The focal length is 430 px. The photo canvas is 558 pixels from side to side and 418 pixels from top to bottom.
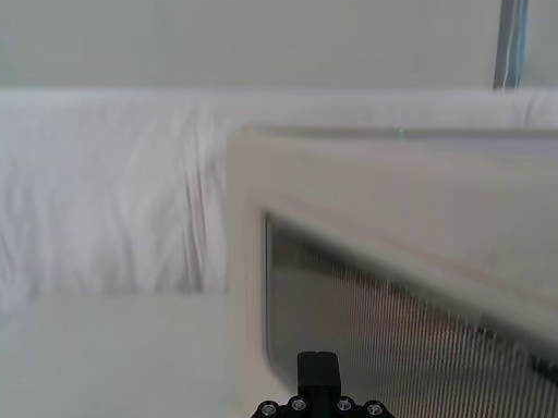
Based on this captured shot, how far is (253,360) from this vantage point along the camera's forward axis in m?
0.36

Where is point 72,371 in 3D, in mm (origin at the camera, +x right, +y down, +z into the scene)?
(-222, 175, 466)

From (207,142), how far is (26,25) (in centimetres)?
47.9

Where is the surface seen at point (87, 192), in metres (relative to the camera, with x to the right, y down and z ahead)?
(-0.307, -0.027, 0.700)

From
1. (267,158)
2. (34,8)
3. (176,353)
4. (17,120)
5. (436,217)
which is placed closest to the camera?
(436,217)

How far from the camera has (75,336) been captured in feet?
1.75

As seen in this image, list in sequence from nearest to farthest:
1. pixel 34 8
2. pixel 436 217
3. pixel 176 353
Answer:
pixel 436 217 → pixel 176 353 → pixel 34 8

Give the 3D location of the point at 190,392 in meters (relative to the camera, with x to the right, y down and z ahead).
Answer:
(-0.088, 0.181, 0.426)

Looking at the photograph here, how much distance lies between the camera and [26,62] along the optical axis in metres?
0.87

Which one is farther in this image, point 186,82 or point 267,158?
point 186,82

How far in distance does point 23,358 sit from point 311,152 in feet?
1.45

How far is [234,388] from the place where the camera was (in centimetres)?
43.0

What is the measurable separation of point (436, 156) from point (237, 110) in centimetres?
53.8

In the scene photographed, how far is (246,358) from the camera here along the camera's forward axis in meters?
0.38

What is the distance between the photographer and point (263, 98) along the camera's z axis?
67.6cm

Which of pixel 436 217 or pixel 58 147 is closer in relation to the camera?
pixel 436 217

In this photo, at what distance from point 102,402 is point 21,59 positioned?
2.434 ft

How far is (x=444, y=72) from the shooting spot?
88.7cm

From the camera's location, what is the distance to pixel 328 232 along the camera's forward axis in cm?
23.8

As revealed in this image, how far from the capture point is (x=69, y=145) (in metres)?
0.68

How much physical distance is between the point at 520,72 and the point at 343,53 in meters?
0.37

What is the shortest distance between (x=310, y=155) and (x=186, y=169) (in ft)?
1.58
